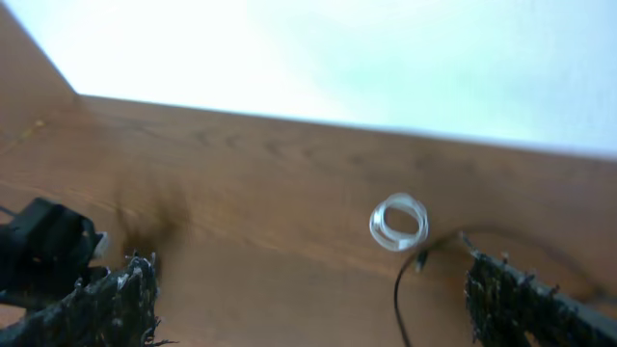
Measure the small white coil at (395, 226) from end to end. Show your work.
True size ≈ 11.4 cm
Edge pixels: (376, 240), (424, 206)
Size in pixels = √((424 - 376)² + (240 - 206)²) = 59 px
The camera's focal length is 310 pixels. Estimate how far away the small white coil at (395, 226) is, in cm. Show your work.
Distance from the camera = focal length · true size / size in pixels = 310 · 11.4 / 59 = 59.9 cm
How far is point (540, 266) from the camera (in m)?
0.49
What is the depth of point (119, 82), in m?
0.89
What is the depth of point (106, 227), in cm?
64.7
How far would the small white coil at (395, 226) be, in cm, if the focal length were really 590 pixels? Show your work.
Distance from the camera = focal length · true size / size in pixels = 590 · 11.4 / 59 = 114.0 cm
